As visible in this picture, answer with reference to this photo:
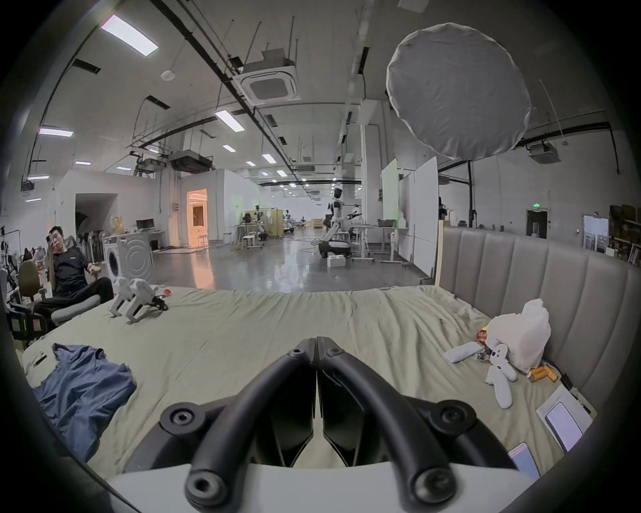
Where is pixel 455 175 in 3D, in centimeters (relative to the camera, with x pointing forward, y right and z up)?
(688.7, 627.9, 380.2)

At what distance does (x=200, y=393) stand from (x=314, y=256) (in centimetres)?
416.2

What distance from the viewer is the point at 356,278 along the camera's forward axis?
110.82 inches

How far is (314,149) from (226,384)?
8297 mm

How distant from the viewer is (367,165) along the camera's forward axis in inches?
212.82

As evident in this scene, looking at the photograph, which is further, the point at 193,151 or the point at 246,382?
the point at 193,151

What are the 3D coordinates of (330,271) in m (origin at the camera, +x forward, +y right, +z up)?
(3.282, 0.161, -0.250)

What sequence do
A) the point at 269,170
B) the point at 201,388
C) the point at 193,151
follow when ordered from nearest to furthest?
the point at 201,388 → the point at 193,151 → the point at 269,170

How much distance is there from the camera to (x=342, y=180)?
22.867ft

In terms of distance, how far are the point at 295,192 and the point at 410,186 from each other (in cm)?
484.1

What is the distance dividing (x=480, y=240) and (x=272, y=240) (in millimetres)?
6662

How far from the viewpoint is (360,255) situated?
4.12m

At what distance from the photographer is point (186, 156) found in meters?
4.74

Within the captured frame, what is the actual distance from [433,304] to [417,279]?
2128mm

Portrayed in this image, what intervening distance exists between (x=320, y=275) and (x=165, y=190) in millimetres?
6925

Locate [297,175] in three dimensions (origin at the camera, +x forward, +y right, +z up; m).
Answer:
(7.218, -0.923, 3.287)

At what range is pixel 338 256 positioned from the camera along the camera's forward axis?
352.2 cm

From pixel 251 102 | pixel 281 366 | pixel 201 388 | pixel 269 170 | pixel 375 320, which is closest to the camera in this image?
pixel 281 366

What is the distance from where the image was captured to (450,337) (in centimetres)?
50.0

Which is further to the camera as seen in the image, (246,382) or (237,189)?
(237,189)

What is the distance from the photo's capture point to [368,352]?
0.50 m

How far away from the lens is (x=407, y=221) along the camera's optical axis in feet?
11.38

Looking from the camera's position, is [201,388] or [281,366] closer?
[281,366]
